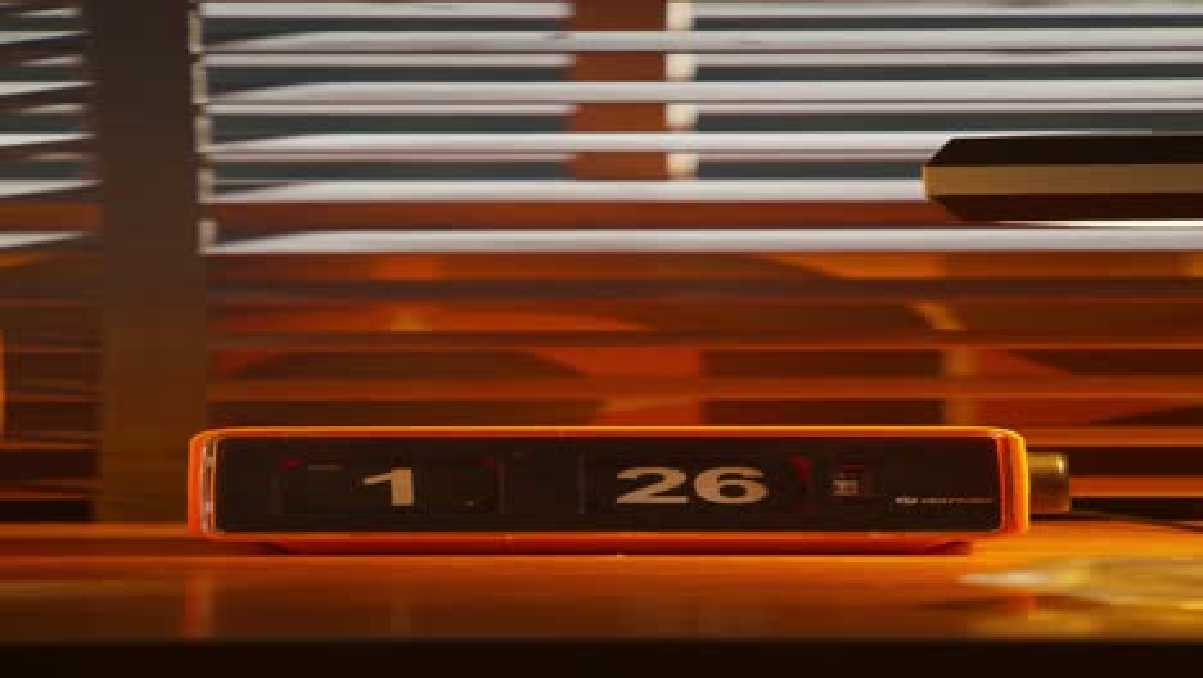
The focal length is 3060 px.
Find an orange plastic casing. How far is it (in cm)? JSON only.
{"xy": [605, 543], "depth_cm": 72.4}
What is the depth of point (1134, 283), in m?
0.824
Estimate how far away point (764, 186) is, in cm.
83.0
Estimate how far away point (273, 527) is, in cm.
71.8
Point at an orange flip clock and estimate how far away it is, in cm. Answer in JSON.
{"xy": [613, 489], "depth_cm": 71.7}
